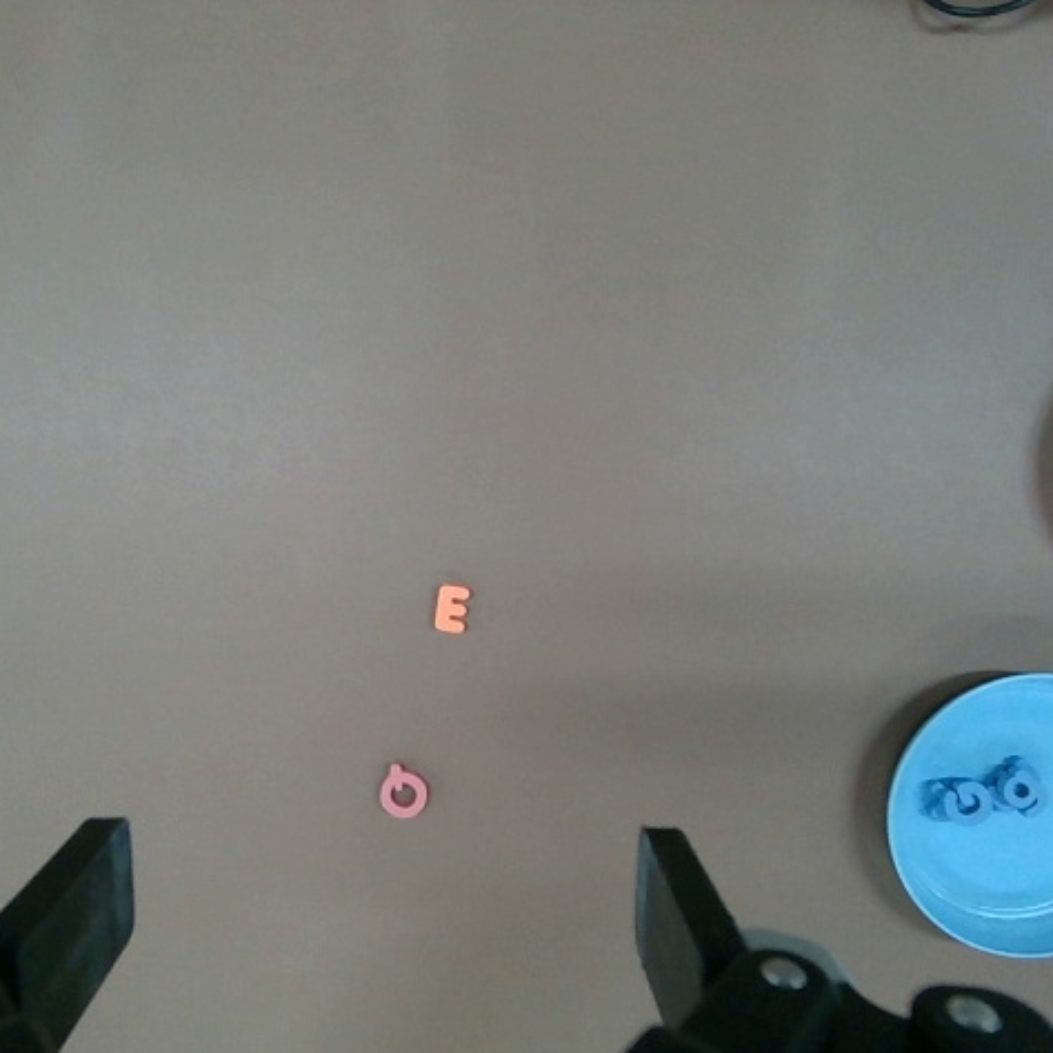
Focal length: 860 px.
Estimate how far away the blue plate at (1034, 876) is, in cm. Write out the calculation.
Actual size ≈ 19.6 cm
Edges: (1015, 676), (1015, 956)
Size in pixels = 956 - 676 = 280 px
Distance from the camera = focal length × actual size / size in pixels = 860 × 19.6 / 280 = 60.2 cm
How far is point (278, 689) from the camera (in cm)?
60.5
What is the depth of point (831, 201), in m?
0.582
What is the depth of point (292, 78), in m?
0.580
